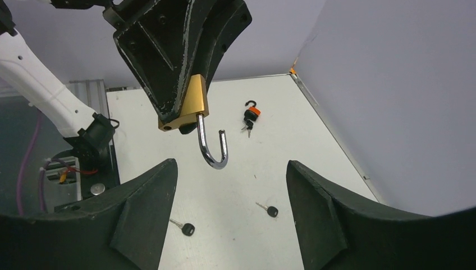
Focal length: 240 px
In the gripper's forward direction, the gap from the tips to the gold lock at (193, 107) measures 3.5 cm.
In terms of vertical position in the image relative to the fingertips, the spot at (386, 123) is further up.
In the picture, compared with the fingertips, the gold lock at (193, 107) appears higher.
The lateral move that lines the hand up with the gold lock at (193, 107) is 2.5 cm left.
